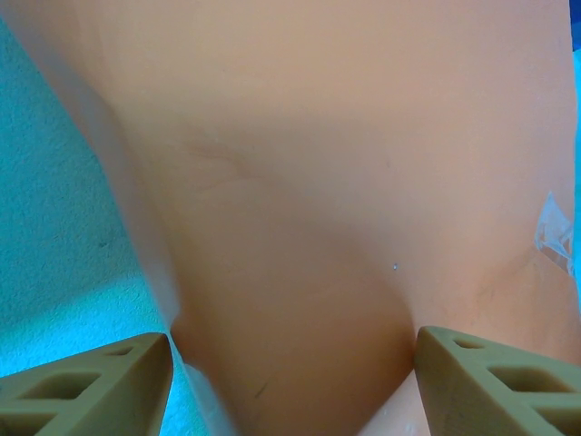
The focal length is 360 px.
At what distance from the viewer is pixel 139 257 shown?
0.12m

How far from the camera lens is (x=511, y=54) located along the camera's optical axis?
106 mm

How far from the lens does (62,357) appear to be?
0.11m

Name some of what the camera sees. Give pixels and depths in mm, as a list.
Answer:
- wrapped bulk (300, 182): 76 mm

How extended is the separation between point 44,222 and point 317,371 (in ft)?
0.30

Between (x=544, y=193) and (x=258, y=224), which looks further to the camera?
(x=544, y=193)

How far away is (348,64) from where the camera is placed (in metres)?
0.08

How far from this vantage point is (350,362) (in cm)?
8.4

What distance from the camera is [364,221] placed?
0.08m

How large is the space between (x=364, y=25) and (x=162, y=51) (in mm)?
49

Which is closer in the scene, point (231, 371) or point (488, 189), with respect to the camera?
point (231, 371)

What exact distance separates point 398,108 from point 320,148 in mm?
25

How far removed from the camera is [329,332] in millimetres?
81

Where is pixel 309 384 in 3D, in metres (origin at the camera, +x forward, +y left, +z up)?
(0.080, -0.005, -0.038)

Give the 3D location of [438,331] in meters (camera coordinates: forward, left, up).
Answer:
(0.086, -0.037, -0.028)

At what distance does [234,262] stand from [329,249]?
0.02 metres

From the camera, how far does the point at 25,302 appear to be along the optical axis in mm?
105
